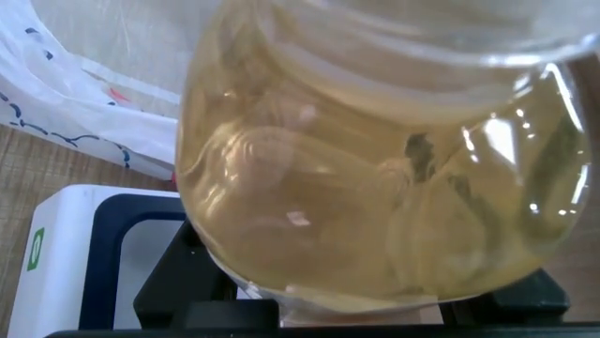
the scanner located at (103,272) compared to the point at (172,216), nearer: The scanner located at (103,272)
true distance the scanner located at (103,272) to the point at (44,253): 2.8 centimeters
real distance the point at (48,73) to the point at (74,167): 6.2 centimeters
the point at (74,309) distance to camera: 11.4 centimeters
